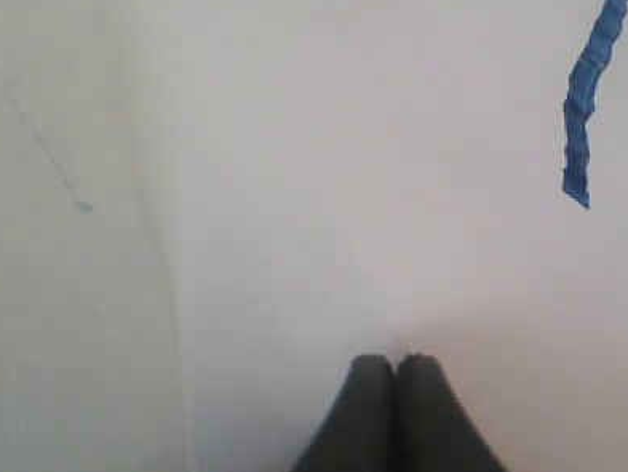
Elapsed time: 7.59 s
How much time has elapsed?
The elapsed time is 7.59 s.
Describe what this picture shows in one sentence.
The dark tips of a gripper are over a plain pale surface, with a crinkled blue strip at the upper right and a faint blue mark on the left.
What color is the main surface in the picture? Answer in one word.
White
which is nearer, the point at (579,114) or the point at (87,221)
The point at (87,221) is in front.
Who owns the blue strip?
I can't tell from the photo who owns it.
